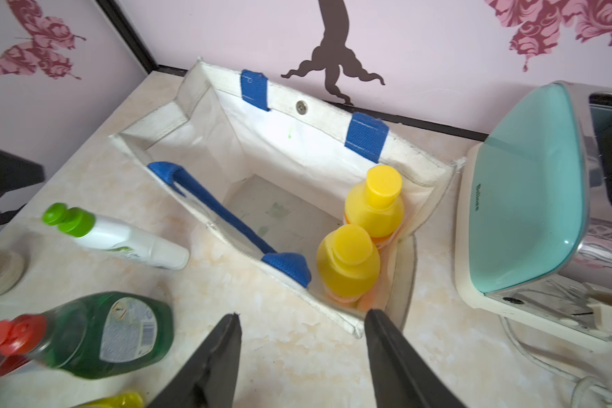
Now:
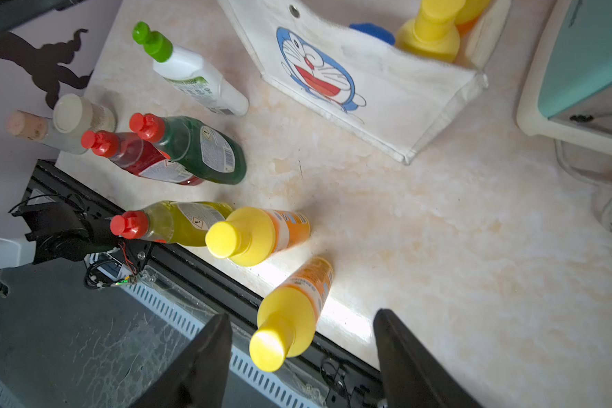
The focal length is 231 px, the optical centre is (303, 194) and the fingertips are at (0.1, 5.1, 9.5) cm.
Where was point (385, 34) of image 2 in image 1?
[301, 270]
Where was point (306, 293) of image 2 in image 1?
out of view
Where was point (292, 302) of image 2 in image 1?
out of view
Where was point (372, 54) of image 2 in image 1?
[290, 283]
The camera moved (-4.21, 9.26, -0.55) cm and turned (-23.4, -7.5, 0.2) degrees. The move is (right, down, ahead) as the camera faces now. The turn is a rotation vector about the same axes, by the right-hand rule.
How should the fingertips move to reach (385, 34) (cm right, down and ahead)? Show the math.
Match in image 1: (301, 270)
Lens distortion: small, but non-square pixels can throw off triangulation
Depth by eye ≈ 17.7 cm
Right of the camera ≈ 6.3 cm
Down from the camera ≈ -11.4 cm
Offset = (right, down, depth) - fingertips = (6.3, -11.4, 17.7) - (0.1, 5.1, 9.5) = (6.2, -16.5, 8.2) cm
Would the fingertips close on that exact spot? no
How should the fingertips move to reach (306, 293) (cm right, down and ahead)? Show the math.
Match in image 1: out of view, so can't triangulate
Depth by eye ≈ 22.3 cm
Right of the camera ≈ 0.3 cm
Down from the camera ≈ 9.0 cm
Offset = (right, down, depth) - fingertips = (0.3, 9.0, 22.3) - (0.1, 5.1, 9.5) = (0.2, 3.9, 12.8) cm
Would the fingertips close on that exact spot? no
